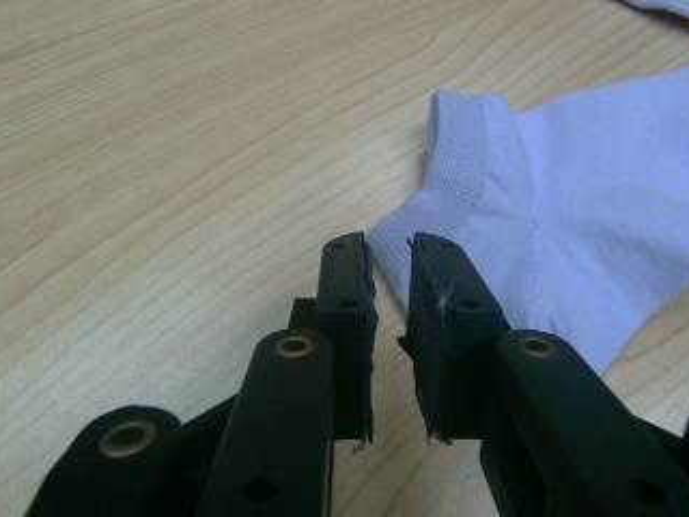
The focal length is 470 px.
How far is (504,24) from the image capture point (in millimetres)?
194

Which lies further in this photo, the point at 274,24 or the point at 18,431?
the point at 274,24

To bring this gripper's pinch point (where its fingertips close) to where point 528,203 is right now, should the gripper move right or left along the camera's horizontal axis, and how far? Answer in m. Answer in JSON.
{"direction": "right", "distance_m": 0.048}

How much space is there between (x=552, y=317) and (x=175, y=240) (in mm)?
112

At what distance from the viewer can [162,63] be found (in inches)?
7.27

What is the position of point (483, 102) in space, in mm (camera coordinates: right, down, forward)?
(45, -51, 151)

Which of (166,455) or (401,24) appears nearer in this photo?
(166,455)

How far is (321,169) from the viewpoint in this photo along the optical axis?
160 mm

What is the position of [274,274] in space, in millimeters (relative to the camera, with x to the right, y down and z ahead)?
(-21, 5, 142)

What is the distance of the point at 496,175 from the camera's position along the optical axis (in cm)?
14.1

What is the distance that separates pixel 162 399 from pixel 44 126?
0.115 metres

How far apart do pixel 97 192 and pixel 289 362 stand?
0.123 m

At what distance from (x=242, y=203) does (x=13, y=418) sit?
8.7 centimetres

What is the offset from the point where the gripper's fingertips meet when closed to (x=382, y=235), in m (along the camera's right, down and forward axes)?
(0.001, -0.014, 0.020)

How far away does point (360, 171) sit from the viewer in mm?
159

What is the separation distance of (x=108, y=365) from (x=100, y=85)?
0.369 ft

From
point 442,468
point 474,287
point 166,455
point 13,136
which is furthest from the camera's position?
point 13,136

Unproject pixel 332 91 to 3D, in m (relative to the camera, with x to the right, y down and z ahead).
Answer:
(-0.004, -0.063, 0.177)

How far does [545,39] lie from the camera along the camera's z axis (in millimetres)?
189

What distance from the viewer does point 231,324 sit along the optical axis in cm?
13.5

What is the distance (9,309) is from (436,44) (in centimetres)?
17.7

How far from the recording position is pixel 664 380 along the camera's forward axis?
0.126 metres

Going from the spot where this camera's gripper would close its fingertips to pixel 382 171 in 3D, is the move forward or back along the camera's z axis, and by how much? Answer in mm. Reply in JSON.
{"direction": "forward", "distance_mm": 46}

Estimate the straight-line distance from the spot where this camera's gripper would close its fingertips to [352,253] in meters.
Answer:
0.025

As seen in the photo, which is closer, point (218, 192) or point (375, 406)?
point (375, 406)

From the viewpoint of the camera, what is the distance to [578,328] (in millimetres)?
119

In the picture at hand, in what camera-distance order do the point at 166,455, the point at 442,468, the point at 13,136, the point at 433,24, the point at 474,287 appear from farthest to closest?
1. the point at 433,24
2. the point at 13,136
3. the point at 442,468
4. the point at 474,287
5. the point at 166,455
